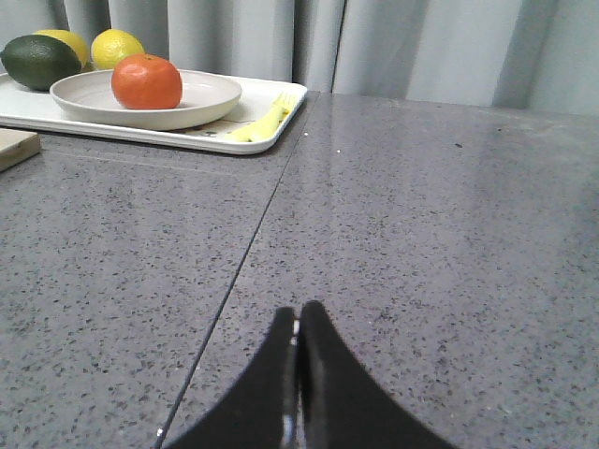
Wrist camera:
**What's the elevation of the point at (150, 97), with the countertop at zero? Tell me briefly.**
It's 30 mm up.

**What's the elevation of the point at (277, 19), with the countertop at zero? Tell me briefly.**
It's 89 mm up.

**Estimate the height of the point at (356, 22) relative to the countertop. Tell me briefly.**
Its height is 95 mm.

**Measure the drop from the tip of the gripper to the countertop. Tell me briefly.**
The drop is 72 mm.

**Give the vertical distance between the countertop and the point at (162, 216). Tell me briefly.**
It's 0 mm up.

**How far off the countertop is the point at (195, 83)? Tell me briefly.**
Its height is 18 mm.

